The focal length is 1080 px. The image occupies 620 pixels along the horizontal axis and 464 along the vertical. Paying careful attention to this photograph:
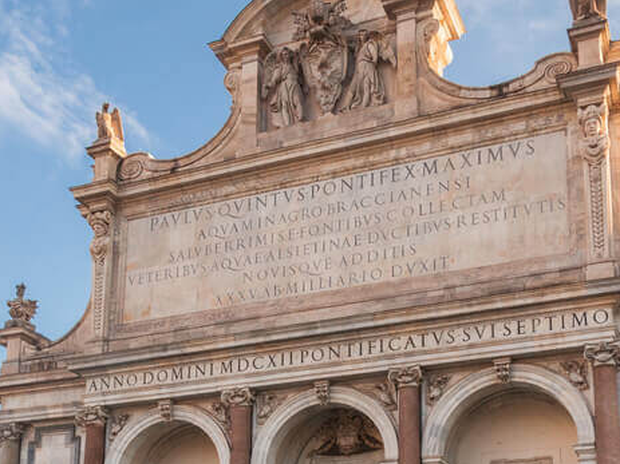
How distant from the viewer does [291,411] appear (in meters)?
27.4

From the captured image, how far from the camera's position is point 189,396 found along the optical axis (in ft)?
95.0

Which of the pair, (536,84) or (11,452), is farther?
(11,452)

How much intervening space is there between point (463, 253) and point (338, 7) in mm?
8556

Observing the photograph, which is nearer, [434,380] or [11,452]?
[434,380]

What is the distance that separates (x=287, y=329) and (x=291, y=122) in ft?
21.4

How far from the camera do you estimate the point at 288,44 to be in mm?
31605

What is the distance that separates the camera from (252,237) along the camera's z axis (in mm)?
30299

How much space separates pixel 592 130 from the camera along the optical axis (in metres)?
25.8

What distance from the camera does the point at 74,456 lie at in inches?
1236

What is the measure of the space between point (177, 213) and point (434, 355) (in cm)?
985

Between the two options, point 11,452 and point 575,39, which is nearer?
point 575,39

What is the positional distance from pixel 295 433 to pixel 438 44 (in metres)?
11.3

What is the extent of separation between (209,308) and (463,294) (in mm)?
7736

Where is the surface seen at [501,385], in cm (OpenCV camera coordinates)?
(450, 361, 2507)

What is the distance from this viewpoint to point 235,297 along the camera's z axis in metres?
29.9

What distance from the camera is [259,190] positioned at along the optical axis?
1209 inches

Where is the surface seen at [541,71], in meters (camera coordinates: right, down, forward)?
(5.82, -4.02, 27.30)

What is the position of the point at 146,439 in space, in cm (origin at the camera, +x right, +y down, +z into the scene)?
(-456, 579, 3001)

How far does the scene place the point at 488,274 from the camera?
2627 cm

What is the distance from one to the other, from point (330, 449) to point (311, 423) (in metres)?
1.01
